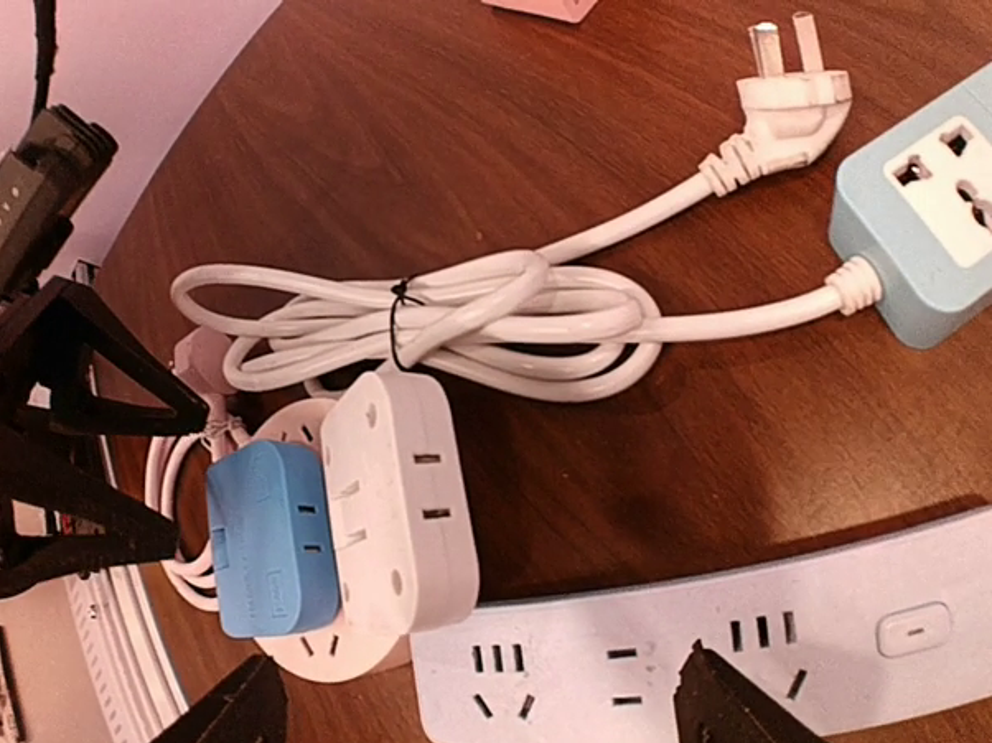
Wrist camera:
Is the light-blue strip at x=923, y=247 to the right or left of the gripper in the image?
Right.
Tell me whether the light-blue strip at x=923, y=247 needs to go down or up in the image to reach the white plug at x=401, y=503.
Down.
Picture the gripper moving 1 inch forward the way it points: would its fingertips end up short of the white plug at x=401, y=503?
Yes.
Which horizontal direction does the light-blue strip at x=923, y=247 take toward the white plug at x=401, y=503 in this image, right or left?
Left.
